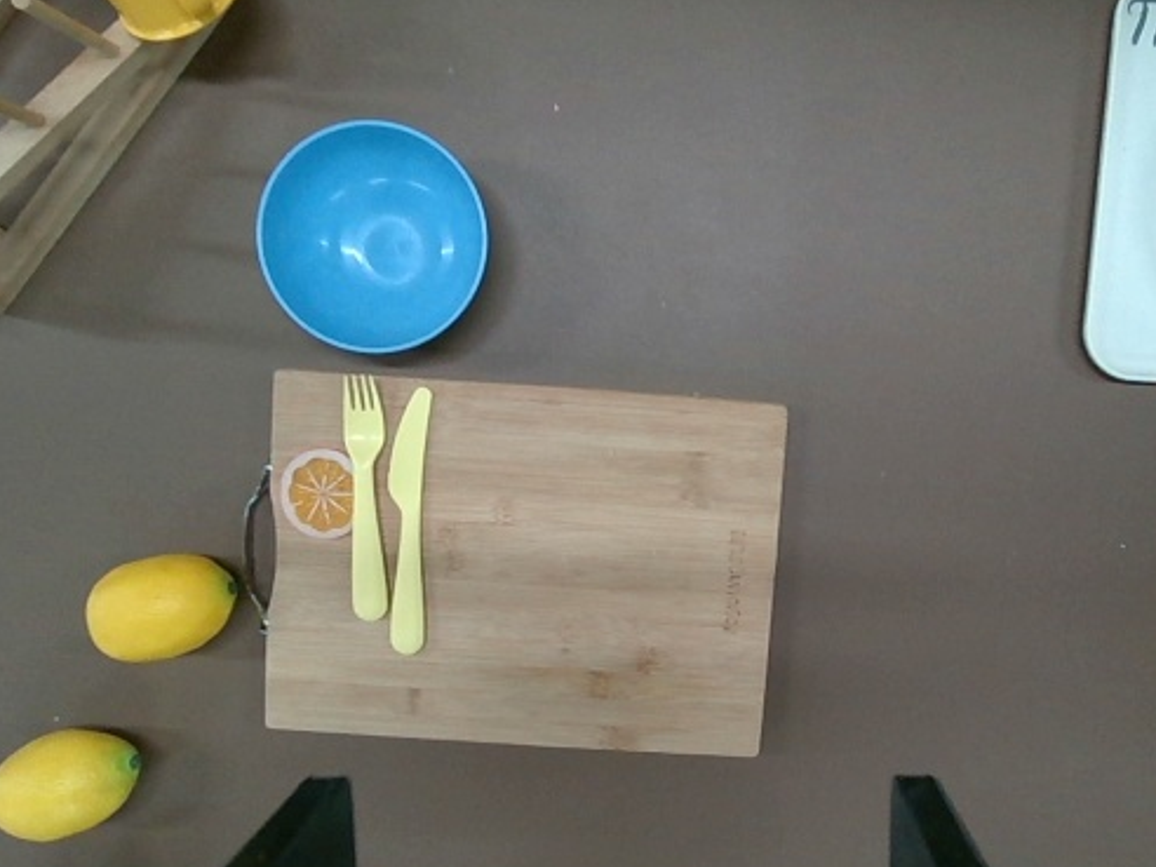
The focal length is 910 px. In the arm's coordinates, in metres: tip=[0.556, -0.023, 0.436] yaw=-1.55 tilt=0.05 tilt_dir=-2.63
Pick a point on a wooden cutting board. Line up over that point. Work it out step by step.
Wooden cutting board: at (597, 522)
Going straight down, the gripper lands at: (652, 464)
Gap right in the picture ≈ -0.036 m
Gap up in the picture ≈ -0.036 m
Picture right, in the arm's axes = (cos(yaw), sin(yaw)) = (cos(-1.55), sin(-1.55)) = (0.021, -1.000)
Picture up, in the arm's axes = (-sin(yaw), cos(yaw)) = (1.000, 0.021)
Move = gap right × picture right + gap up × picture up = -0.036 × (0.021, -1.000) + (-0.036) × (1.000, 0.021) = (-0.037, 0.035) m
New position = tip + move = (0.556, -0.023) + (-0.037, 0.035) = (0.519, 0.012) m
Distance to move = √((-0.037)² + 0.035²) = 0.051 m
Already lined up (within 0.02 m)? 0.051 ≥ 0.02, so no
